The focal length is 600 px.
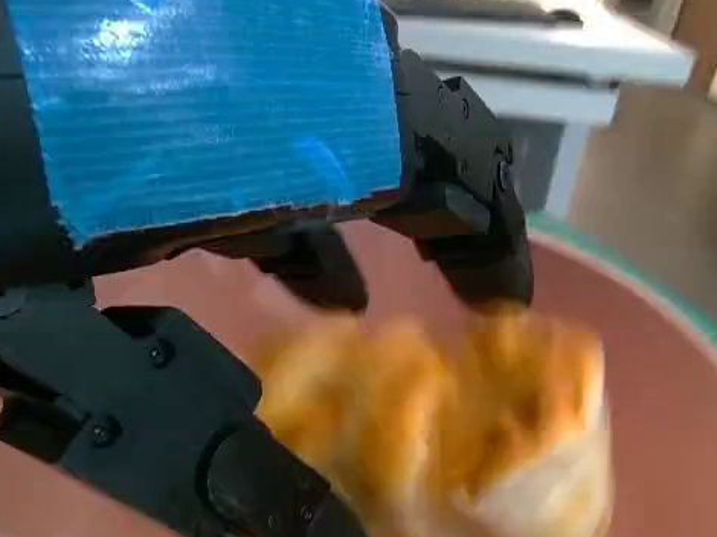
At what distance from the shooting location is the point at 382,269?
0.794 feet

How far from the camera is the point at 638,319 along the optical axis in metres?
0.184

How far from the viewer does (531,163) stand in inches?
44.60

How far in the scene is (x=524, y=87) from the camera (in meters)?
1.000

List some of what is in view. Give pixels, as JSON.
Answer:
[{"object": "bread", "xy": [446, 452]}]

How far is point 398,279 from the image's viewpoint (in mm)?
241
